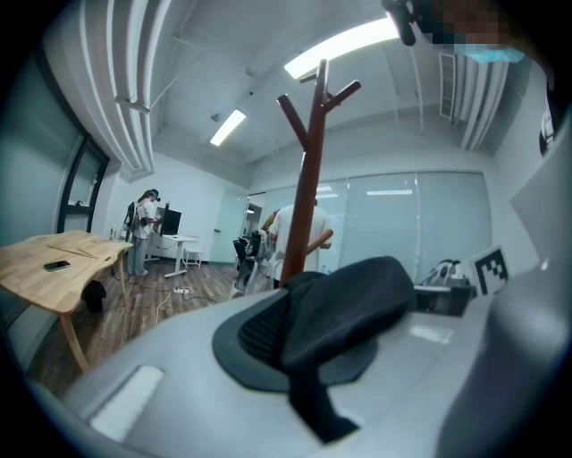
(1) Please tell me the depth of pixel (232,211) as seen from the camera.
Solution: about 4.1 m
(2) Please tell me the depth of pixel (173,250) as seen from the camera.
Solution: about 2.8 m
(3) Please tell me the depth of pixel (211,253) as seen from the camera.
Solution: about 3.7 m
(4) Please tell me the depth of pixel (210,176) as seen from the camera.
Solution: about 3.6 m
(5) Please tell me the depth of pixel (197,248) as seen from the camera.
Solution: about 3.4 m
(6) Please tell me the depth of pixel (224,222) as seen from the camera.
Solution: about 4.0 m
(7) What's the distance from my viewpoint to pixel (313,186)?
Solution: about 0.2 m
